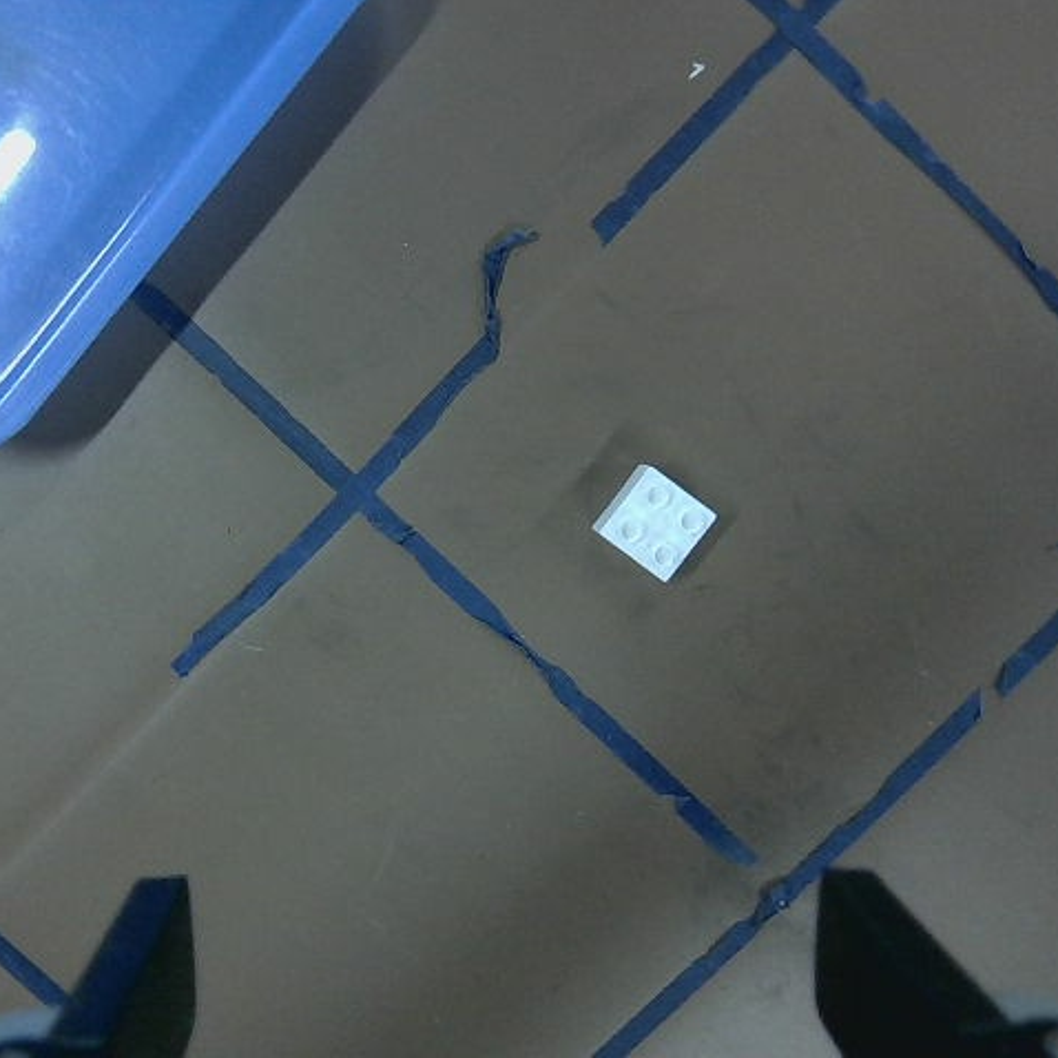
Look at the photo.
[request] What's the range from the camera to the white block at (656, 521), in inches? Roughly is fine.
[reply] 15
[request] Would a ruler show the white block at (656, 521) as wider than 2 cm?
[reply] yes
